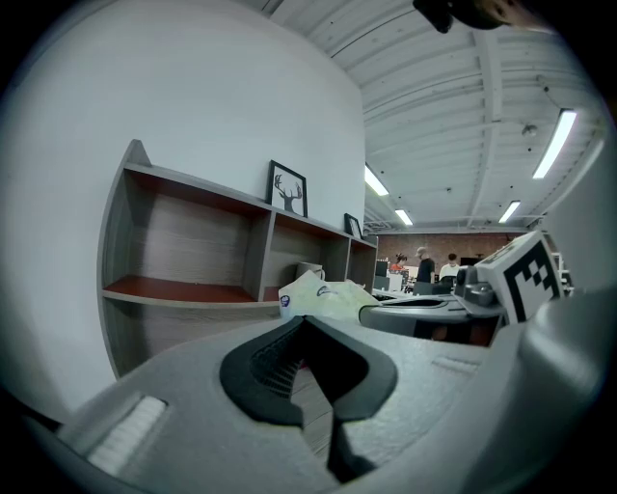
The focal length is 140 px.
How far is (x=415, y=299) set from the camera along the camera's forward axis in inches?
5.96

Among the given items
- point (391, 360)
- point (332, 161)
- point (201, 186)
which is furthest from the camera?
point (332, 161)

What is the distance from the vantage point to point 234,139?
0.359m

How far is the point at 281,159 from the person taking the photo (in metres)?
0.471

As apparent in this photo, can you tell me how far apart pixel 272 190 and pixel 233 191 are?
0.112 m

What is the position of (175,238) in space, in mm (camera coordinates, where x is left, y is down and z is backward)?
(319, -16, -284)

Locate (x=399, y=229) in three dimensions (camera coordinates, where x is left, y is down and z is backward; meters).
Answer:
(-3.117, -0.546, -4.389)

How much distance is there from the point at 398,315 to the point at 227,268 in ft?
1.309

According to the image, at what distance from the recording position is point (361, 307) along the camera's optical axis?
15.3 cm

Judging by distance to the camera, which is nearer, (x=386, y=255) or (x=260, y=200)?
(x=260, y=200)

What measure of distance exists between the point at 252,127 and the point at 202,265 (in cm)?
45.8

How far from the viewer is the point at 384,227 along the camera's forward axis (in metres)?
4.415

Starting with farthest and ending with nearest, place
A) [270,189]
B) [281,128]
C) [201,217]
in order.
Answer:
[281,128] → [270,189] → [201,217]

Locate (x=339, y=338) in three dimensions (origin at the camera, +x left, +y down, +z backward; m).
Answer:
(-0.018, 0.052, -0.072)

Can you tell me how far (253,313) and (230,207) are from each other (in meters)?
0.320

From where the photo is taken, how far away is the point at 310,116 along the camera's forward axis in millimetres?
561

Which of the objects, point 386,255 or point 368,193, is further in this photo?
point 386,255

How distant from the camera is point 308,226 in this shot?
0.420 meters

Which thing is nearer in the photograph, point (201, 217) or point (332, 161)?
point (201, 217)

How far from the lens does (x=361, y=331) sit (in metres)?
0.079

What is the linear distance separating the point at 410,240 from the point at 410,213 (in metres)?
1.009

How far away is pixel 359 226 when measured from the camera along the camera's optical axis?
2.521ft

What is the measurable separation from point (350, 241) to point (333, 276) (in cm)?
14.6
